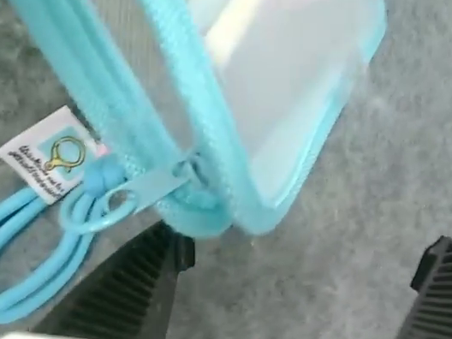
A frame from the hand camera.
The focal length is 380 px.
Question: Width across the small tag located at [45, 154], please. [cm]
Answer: 3.1

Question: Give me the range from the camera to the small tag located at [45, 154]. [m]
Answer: 0.154

